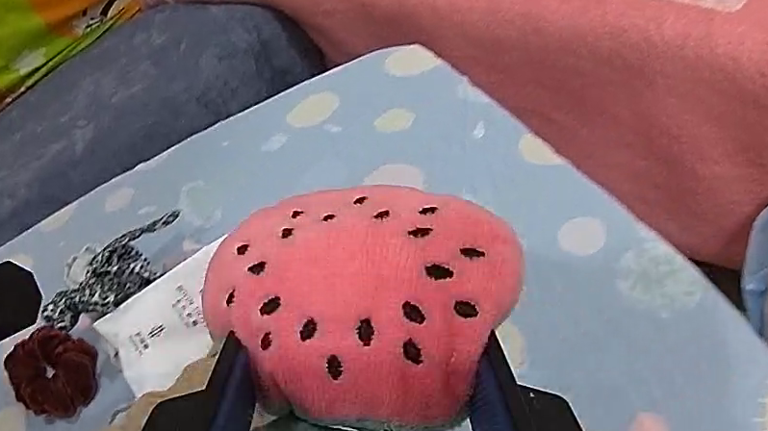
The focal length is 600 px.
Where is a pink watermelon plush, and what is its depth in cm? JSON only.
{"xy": [365, 302], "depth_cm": 10.9}
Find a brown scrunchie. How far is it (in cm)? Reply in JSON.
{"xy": [49, 367], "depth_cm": 36.9}
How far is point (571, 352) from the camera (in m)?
0.279
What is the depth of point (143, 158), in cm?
72.2
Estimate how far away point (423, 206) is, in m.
0.124
